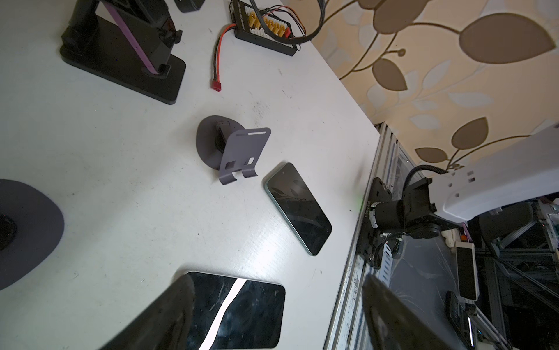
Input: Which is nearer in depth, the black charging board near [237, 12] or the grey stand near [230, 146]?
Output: It looks like the grey stand is nearer.
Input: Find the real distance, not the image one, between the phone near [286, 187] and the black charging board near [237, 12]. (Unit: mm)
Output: It comes to 311 millimetres.
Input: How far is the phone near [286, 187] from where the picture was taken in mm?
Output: Around 328 millimetres.
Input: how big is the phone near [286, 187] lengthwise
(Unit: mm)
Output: It's 145 millimetres long.
